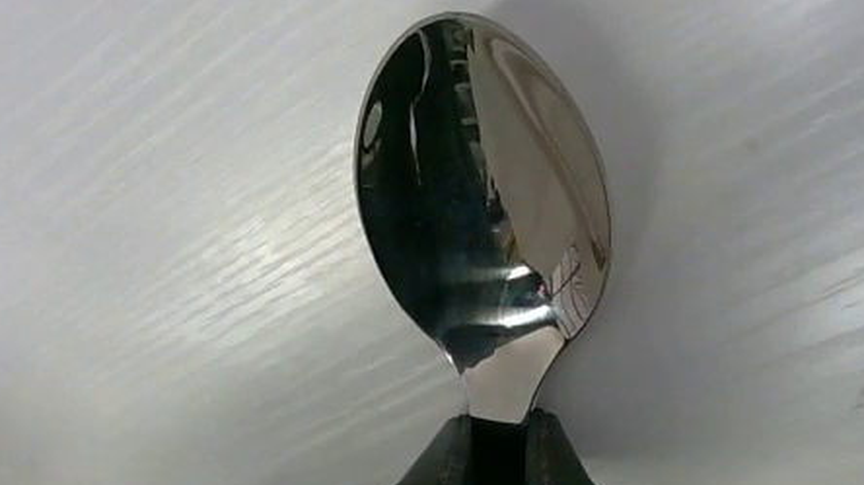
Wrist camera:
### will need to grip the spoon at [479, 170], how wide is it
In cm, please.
3.8

